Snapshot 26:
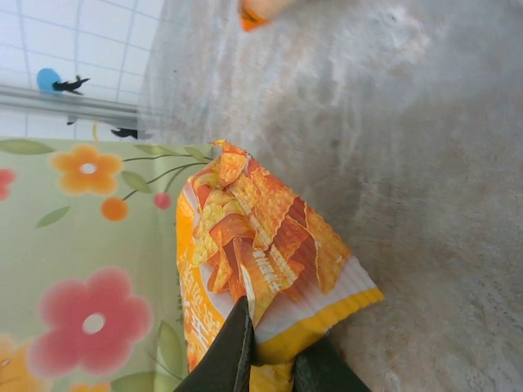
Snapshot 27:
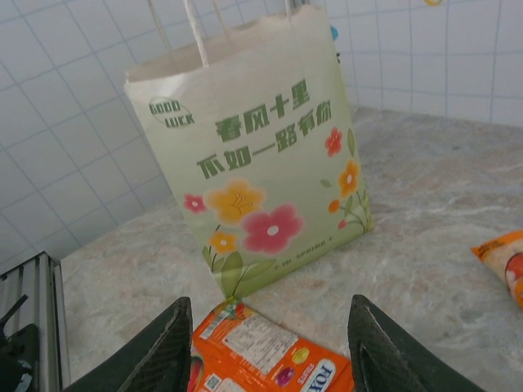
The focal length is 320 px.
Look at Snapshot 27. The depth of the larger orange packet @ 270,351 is 29.1cm.
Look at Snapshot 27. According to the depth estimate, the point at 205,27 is 65.8cm from the camera.
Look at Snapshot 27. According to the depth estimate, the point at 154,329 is 7.2cm from the camera.
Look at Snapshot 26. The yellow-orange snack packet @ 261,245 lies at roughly 8.8cm from the camera.
